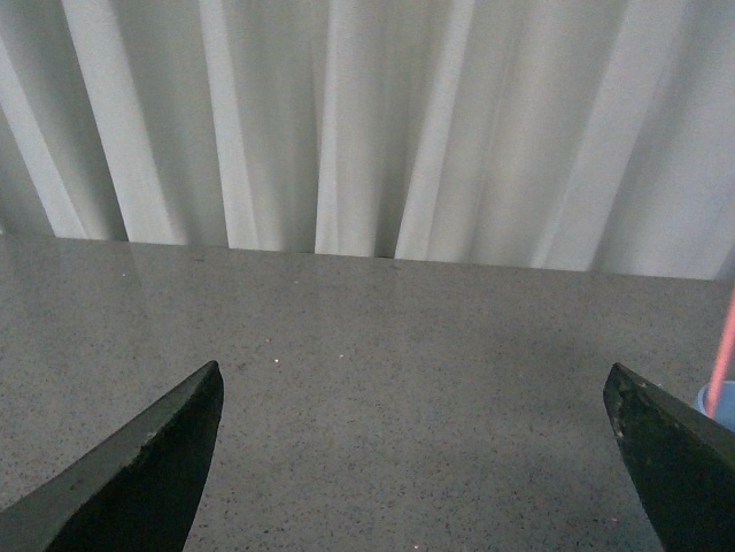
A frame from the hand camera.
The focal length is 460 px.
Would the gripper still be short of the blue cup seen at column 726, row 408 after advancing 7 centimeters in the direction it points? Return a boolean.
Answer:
true
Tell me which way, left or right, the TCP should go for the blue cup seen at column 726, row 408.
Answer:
right
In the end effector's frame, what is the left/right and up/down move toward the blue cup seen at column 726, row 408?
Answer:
right 25.7 centimeters and down 17.9 centimeters
